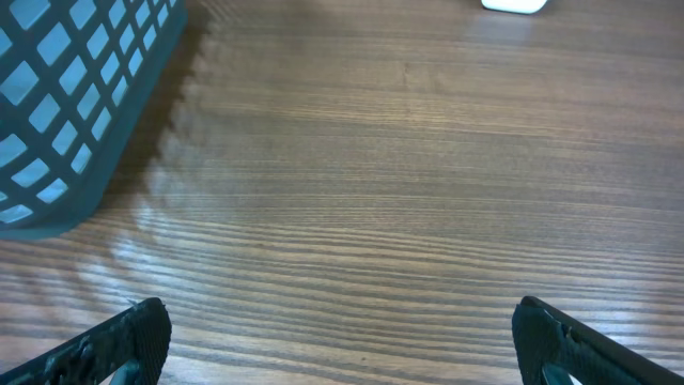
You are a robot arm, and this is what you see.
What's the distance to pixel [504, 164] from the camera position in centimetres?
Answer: 33.2
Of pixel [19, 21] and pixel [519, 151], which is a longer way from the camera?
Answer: pixel [519, 151]
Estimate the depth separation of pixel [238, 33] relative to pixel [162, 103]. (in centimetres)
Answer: 6.7
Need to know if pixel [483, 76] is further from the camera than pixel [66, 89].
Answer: Yes.
